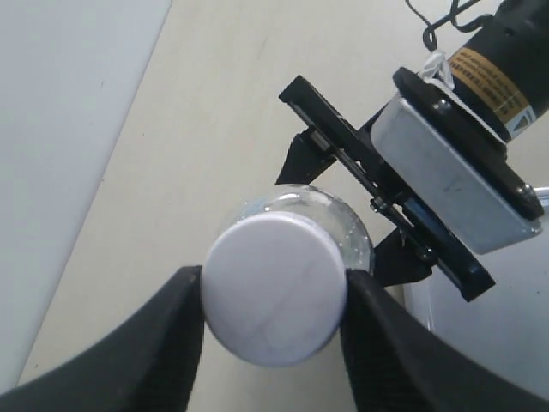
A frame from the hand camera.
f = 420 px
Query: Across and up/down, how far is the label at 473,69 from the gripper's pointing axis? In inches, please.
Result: right: 3.9 in / up: 2.1 in
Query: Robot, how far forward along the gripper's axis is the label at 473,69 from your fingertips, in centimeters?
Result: 11.9 cm
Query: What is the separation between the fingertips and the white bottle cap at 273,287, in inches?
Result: 0.8 in
